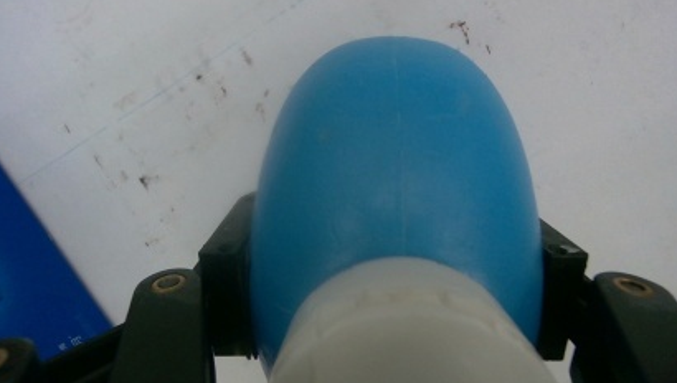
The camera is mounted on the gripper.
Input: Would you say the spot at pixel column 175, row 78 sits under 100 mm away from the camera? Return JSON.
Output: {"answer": false}
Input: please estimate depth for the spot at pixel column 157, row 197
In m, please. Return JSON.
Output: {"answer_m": 0.231}
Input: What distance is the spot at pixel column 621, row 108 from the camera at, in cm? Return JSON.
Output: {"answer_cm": 20.4}
